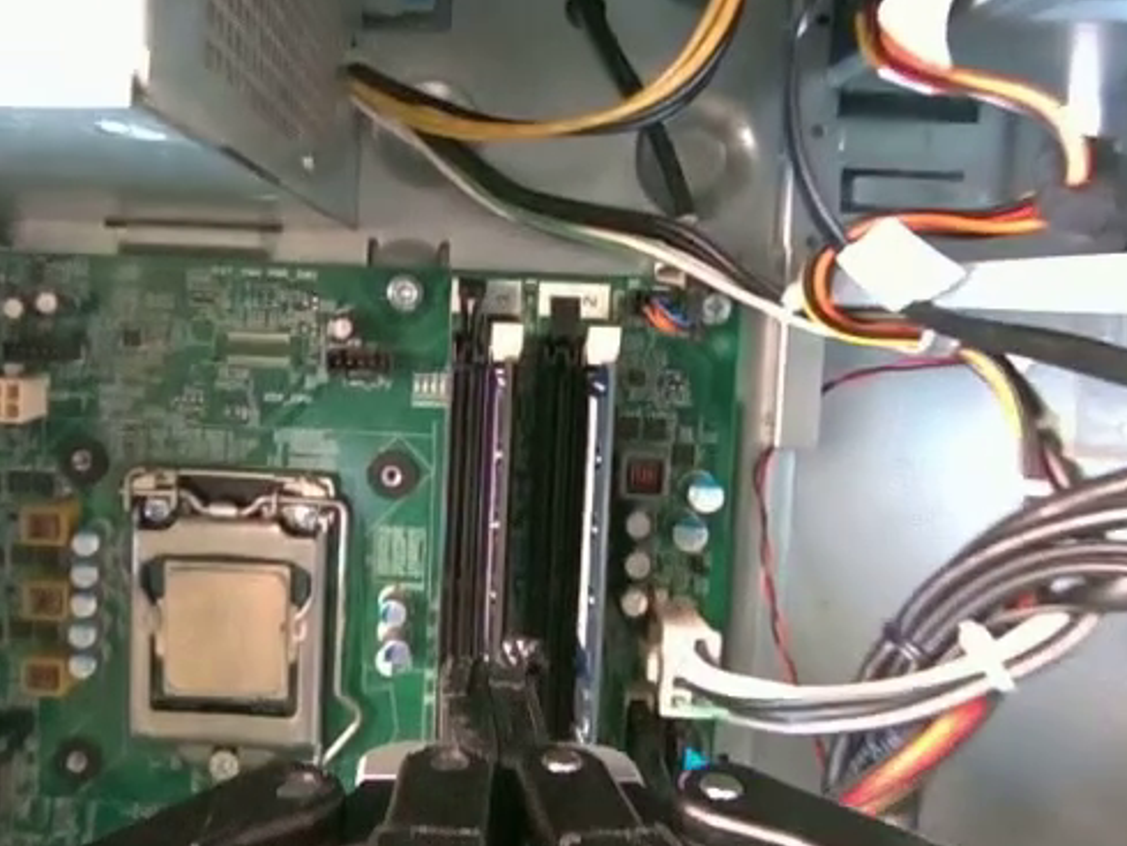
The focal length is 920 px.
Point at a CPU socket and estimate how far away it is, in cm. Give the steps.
Position in the image: (231, 556)
Opposite edges: (218, 744), (236, 473)
Apparent size = √((236 − 218)² + (744 − 473)²) = 272 px
True size ≈ 6.5 cm
Depth = focal length × true size ÷ apparent size = 920 × 6.5 ÷ 272 = 22.0 cm
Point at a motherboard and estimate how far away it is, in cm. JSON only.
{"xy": [127, 529], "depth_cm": 21.9}
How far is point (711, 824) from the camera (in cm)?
9.6
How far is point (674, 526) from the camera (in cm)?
21.0
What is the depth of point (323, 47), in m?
0.168
